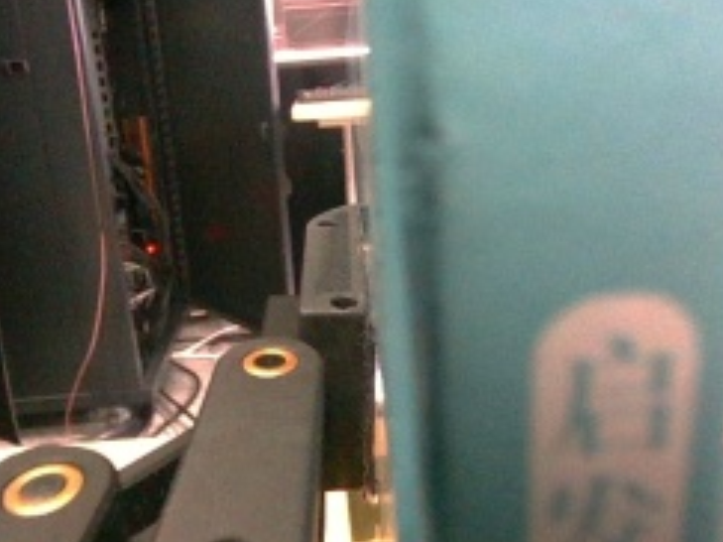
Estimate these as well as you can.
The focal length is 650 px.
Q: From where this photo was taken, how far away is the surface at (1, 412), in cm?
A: 125.4
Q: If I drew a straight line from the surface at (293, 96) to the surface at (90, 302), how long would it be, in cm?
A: 74.7
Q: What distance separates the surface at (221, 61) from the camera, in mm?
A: 1630
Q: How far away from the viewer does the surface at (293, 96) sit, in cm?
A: 172.1
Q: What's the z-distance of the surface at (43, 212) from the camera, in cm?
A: 136.3
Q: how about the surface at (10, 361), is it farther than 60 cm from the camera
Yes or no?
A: yes
